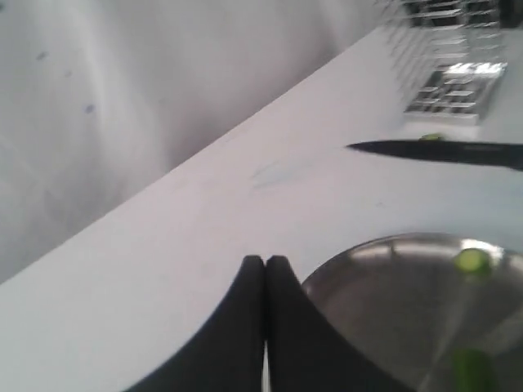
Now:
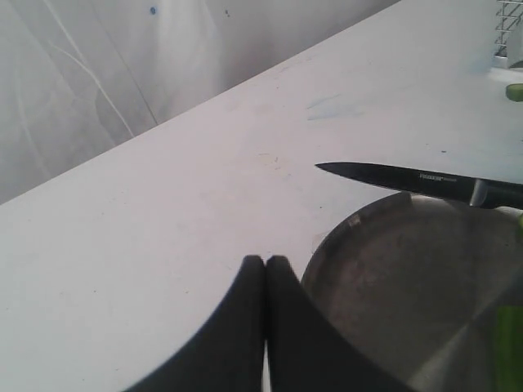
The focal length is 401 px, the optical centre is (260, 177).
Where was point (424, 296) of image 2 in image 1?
[387, 349]
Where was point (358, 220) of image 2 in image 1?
[316, 284]
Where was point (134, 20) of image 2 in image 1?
[74, 119]
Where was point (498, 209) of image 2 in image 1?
[436, 253]
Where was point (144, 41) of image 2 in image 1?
[86, 137]
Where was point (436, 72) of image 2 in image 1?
[361, 130]
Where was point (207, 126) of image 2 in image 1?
[159, 208]
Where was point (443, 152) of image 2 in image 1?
[379, 205]
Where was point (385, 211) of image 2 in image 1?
[339, 271]
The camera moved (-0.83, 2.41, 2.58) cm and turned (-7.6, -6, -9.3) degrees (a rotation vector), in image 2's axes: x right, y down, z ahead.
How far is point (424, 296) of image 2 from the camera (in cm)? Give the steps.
Match in image 1: (387, 349)
Lens distortion: small
Without the rotation = (387, 349) rotated by (7.6, 6, 9.3) degrees = (402, 315)
Disparity in x = 402 - 424 = -22 px
Pixels from centre = 402 - 260 = 142 px
Depth = (focal length * move right - pixels from centre * move ahead) / disparity = (401 * (-0.83) - 142 * 2.58) / (-22) = (-332.83 - 366.36) / (-22) = -699.19 / (-22) = 31.8 cm
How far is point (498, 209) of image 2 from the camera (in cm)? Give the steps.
Match in image 1: (436, 253)
Lens distortion: small
Without the rotation = (436, 253) rotated by (7.6, 6, 9.3) degrees = (473, 233)
Disparity in x = 473 - 498 = -25 px
Pixels from centre = 473 - 260 = 213 px
Depth = (focal length * move right - pixels from centre * move ahead) / disparity = (401 * (-0.83) - 213 * 2.58) / (-25) = (-332.83 - 549.54) / (-25) = -882.37 / (-25) = 35.3 cm
